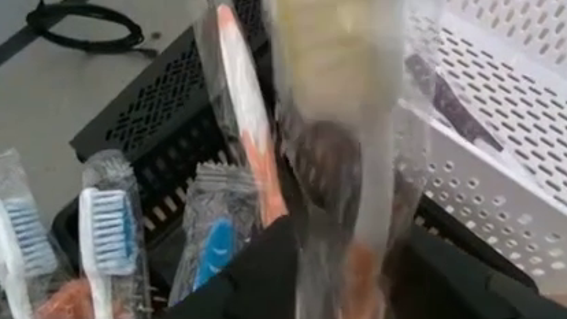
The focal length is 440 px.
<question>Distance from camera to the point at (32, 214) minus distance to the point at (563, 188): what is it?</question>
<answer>Depth difference is -7.3 centimeters.</answer>
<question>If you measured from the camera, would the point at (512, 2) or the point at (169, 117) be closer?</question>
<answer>Closer: the point at (169, 117)</answer>
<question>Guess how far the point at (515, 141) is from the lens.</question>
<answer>About 24.1 centimeters.</answer>
